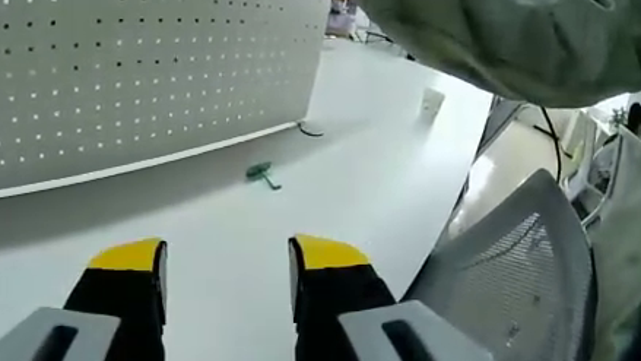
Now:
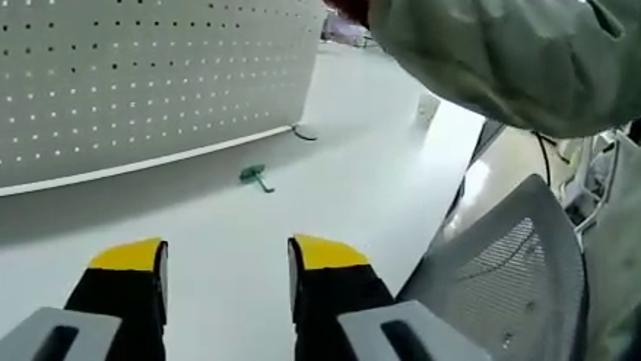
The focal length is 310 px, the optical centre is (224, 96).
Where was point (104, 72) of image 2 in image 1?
[108, 70]
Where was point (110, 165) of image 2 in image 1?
[115, 164]
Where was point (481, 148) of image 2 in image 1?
[485, 143]
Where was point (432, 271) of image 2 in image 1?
[438, 269]
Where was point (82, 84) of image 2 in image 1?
[85, 82]
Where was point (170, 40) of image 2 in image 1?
[174, 36]
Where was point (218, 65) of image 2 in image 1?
[223, 61]
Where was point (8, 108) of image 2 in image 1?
[10, 108]
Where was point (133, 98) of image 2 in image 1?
[138, 96]
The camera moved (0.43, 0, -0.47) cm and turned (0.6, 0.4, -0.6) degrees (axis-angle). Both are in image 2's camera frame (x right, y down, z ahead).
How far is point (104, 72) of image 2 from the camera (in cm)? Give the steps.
In image 1: (108, 70)
Lens distortion: too large to triangulate
Depth by eye ~ 34.1 cm
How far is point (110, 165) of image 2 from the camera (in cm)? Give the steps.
In image 1: (115, 164)
Lens distortion: too large to triangulate
Depth by eye ~ 38.9 cm
